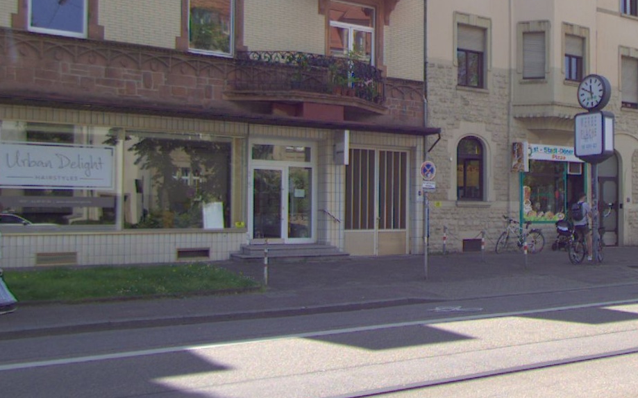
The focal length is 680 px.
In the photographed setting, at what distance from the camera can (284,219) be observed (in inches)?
769

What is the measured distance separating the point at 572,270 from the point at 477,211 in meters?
5.69

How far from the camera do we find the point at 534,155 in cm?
2606

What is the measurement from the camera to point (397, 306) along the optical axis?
11225mm

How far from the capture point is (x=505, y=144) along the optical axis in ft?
71.9

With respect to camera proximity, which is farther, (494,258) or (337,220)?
(337,220)

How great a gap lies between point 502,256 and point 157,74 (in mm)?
10001

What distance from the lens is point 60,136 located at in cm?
1997

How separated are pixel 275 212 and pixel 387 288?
22.5 feet

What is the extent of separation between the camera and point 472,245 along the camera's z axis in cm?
2147

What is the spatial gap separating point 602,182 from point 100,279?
19.2m

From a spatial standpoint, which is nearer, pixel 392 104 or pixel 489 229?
pixel 392 104

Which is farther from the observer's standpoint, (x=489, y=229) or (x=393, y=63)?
(x=489, y=229)

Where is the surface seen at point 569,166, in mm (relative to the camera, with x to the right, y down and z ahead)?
(8905, -1096, 23293)

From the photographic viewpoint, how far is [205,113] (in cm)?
1765

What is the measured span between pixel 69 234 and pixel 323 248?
19.5 ft

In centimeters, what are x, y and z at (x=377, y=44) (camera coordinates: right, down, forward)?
(173, -435, 2004)

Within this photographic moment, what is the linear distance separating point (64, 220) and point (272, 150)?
706 cm

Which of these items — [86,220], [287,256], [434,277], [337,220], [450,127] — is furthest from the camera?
[450,127]

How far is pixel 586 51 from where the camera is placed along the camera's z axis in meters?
22.2

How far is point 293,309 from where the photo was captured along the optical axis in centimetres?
1129

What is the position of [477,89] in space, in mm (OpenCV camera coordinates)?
(5114, -3430, 21588)

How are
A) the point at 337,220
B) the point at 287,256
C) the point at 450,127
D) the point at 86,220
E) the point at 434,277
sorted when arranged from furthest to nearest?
the point at 450,127 > the point at 337,220 > the point at 287,256 > the point at 86,220 > the point at 434,277
